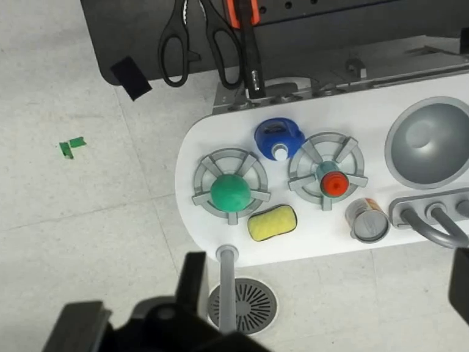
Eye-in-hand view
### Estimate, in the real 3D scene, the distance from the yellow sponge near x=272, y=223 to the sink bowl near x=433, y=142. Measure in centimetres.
It's about 32.5 centimetres.

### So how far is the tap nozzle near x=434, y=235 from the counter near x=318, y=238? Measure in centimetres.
Roughly 20.8 centimetres.

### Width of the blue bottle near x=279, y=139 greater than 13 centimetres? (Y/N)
N

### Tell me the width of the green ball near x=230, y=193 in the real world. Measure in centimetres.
I'd estimate 7.2 centimetres.

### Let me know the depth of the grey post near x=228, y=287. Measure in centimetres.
Around 80.4 centimetres.

